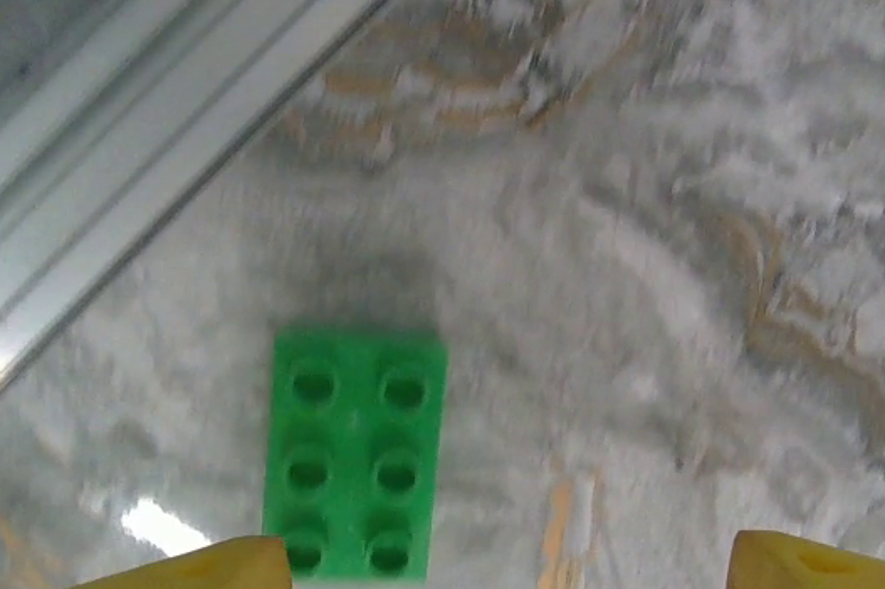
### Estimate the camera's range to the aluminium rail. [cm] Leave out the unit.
13.3

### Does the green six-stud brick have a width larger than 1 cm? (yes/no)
Yes.

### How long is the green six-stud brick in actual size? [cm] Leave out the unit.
5.1

